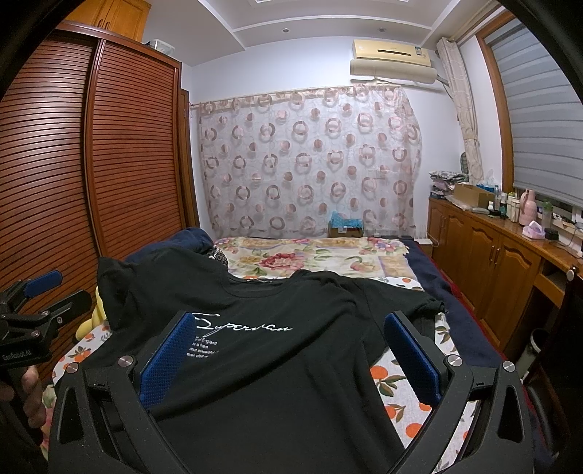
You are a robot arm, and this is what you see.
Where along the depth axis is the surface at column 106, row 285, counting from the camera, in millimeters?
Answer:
363mm.
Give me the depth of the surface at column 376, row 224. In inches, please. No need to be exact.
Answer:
80in.
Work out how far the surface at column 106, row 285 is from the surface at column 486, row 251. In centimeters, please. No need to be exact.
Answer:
174cm.
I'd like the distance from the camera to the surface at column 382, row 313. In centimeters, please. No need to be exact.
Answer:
35cm.
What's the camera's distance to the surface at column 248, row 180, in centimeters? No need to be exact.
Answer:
213cm.
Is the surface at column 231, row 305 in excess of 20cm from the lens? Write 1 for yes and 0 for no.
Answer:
1
